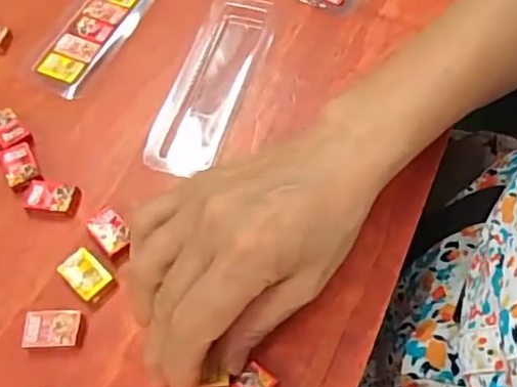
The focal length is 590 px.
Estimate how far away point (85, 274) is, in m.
0.296
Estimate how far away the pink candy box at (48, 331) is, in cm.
28.5
